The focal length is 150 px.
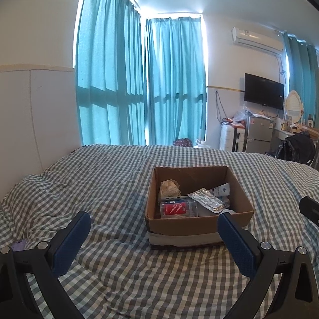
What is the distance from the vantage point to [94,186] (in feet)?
1.639

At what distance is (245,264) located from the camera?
5.9 centimetres

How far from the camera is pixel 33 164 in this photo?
51.2 cm

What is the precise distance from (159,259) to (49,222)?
31.0 centimetres

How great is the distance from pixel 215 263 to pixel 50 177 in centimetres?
64.7

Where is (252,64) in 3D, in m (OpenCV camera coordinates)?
(1.415, -1.454, 1.691)

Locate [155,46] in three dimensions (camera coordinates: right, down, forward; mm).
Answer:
(-47, -1831, 1977)

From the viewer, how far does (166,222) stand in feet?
0.833

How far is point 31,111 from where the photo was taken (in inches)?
18.61

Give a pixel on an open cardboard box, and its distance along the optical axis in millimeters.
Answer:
(181, 226), 256 millimeters

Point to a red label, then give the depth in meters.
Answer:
(175, 208), 0.339 meters

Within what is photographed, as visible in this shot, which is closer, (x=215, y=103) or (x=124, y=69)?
(x=124, y=69)

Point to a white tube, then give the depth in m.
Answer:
(222, 190), 0.373 m

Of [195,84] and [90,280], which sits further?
[195,84]

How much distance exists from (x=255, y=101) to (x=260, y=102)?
0.284ft

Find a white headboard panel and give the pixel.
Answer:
(10, 118)

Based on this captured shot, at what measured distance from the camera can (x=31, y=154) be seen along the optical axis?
1.630 feet

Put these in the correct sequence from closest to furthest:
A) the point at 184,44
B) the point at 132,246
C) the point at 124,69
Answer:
the point at 132,246
the point at 124,69
the point at 184,44

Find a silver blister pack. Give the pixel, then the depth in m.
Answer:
[208, 200], 0.352 m

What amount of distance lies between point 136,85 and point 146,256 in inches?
76.34

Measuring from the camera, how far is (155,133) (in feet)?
8.126

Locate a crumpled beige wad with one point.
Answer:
(169, 187)

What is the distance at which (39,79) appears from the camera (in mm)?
471
